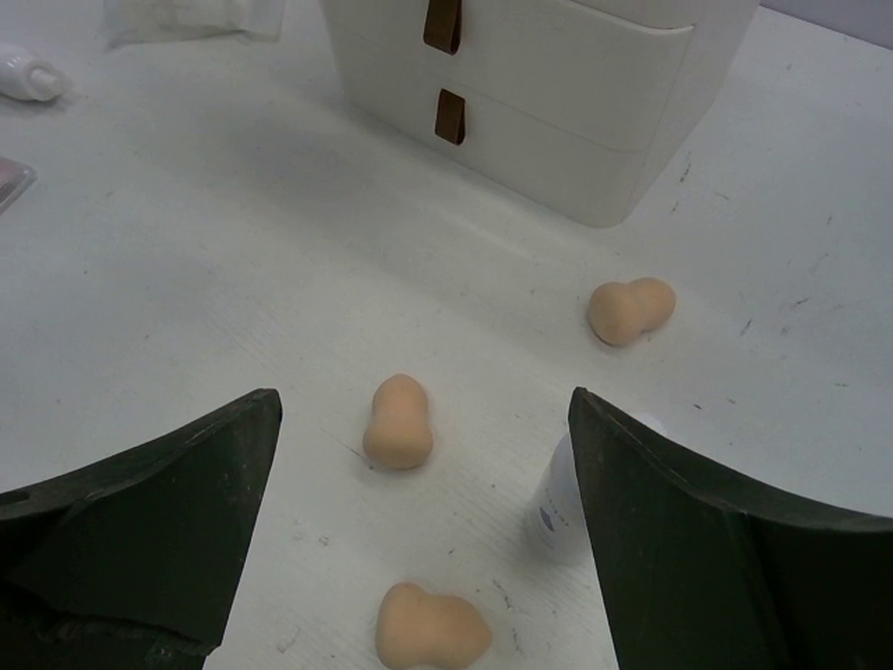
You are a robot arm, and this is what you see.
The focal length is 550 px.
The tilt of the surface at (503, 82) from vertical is 3°.
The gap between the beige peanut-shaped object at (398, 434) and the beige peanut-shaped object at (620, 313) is 0.113 m.
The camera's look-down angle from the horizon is 62°.
